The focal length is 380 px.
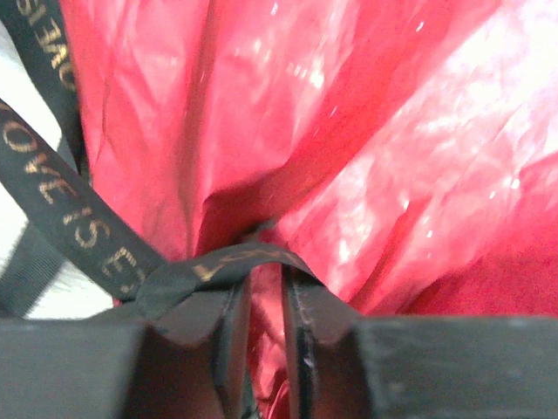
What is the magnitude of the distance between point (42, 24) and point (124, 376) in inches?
6.36

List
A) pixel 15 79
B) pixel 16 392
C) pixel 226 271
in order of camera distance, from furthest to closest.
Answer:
pixel 15 79
pixel 226 271
pixel 16 392

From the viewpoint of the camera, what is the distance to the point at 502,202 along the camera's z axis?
0.178 metres

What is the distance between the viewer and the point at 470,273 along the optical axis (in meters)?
0.183

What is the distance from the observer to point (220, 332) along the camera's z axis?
0.263ft

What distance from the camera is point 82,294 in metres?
0.178

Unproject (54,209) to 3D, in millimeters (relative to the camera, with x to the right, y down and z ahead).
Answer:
(-67, 0, 110)

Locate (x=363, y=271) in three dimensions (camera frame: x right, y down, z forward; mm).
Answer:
(40, 30, 181)

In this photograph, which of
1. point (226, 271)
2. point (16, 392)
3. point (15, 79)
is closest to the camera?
point (16, 392)

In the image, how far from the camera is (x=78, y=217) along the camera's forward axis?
111mm

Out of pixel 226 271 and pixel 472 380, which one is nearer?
pixel 472 380

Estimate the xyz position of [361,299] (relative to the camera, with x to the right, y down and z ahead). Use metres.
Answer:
(0.040, 0.044, 0.185)

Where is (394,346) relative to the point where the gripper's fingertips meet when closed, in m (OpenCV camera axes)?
(0.017, -0.007, -0.113)

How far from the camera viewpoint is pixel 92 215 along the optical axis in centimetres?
11.4

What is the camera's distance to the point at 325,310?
0.086m

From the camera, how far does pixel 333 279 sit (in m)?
0.176

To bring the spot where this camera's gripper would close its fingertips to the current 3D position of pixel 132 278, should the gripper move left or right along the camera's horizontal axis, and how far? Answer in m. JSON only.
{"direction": "left", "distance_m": 0.039}

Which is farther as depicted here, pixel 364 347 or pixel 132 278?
pixel 132 278

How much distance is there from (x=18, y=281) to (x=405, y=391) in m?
0.194

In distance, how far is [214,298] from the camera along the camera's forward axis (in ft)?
0.308

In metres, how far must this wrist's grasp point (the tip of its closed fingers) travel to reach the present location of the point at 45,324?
0.117

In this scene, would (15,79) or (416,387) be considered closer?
(416,387)

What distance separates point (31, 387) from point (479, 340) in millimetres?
38

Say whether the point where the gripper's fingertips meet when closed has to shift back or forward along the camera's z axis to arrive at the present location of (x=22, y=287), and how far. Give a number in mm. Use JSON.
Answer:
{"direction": "forward", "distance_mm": 25}

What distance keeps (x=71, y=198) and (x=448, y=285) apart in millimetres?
168
